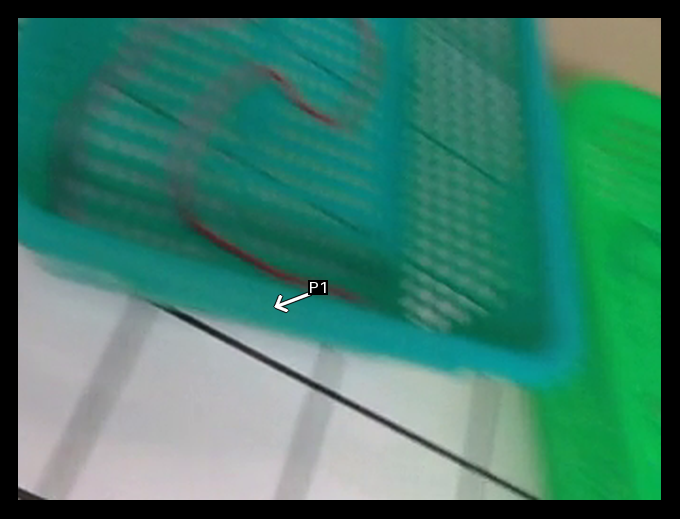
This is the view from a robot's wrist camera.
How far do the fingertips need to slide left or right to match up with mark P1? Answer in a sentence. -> The off-center distance of mark P1 from the gripper centerline is 2.0 cm left.
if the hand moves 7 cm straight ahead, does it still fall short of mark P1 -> Yes
